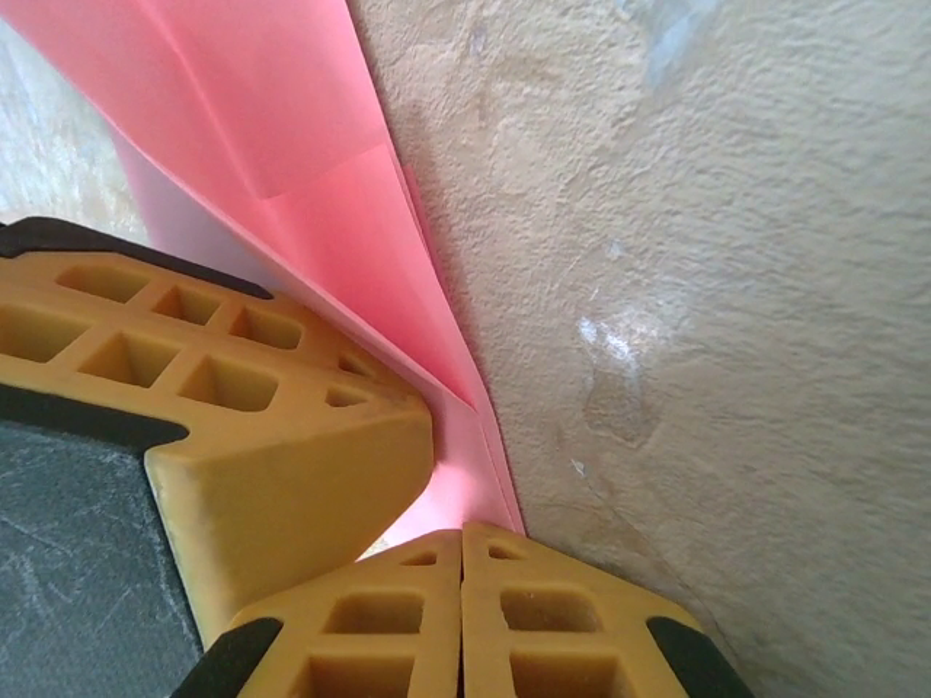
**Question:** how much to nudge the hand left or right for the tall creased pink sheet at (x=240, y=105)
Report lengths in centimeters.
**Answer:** 3.8 centimeters left

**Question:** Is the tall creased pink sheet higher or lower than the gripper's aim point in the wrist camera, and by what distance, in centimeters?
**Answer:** 6.5 centimeters up

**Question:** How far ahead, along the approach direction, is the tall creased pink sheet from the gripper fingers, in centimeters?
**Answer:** around 3.5 centimeters

